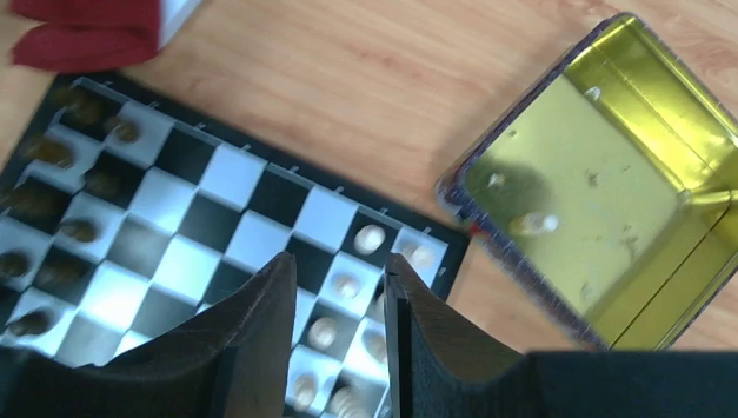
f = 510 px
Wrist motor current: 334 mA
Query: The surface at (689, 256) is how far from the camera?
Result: Somewhere near 37.0 centimetres.
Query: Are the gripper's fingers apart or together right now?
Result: Apart; the gripper is open
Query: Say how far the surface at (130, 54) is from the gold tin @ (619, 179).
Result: Looks like 34.2 centimetres.
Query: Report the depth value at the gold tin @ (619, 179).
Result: Approximately 37.2 centimetres.
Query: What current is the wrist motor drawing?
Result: The wrist motor is drawing 334 mA.
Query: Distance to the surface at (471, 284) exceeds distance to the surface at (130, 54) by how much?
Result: 5.5 centimetres more distance.
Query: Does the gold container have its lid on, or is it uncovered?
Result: Uncovered, open at the top
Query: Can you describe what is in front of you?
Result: A chessboard with dark pieces along one side and light pieces along another sits on a wooden surface. Next to it is an open gold-coloured container with a small pale piece inside, and something red lies near a corner of the board. Two black gripper fingers reach in over the board.
